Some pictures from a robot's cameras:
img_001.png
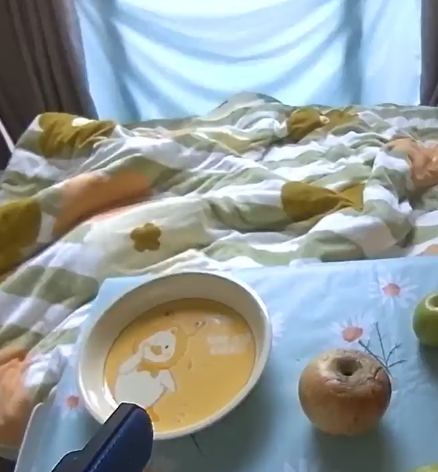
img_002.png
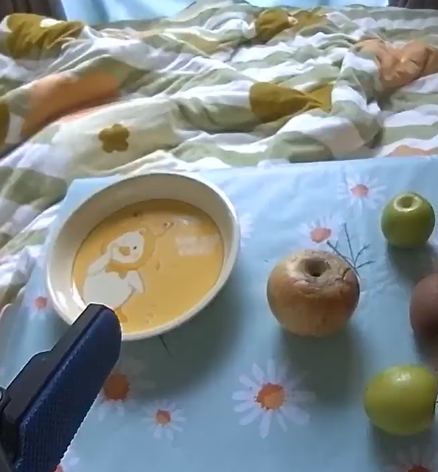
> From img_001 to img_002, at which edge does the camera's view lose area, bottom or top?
top
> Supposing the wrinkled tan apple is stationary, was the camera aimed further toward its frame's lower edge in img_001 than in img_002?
no
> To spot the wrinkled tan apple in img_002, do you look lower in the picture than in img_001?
no
